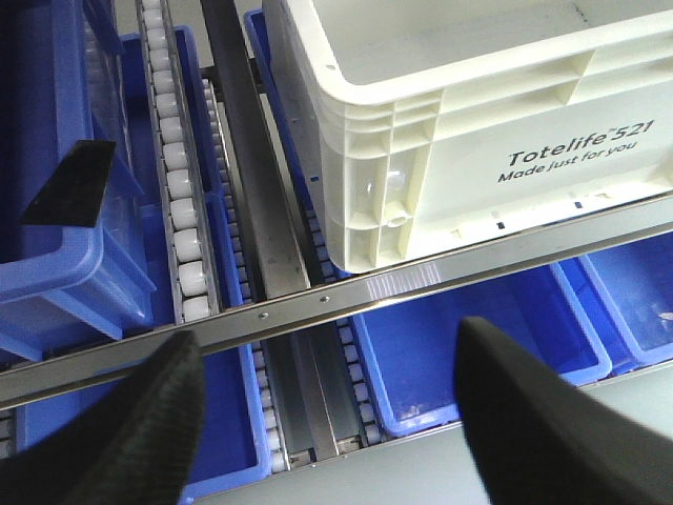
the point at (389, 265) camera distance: 447 mm
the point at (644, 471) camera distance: 63 mm
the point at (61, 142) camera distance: 329 mm
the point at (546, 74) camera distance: 295 mm
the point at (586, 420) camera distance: 77 mm
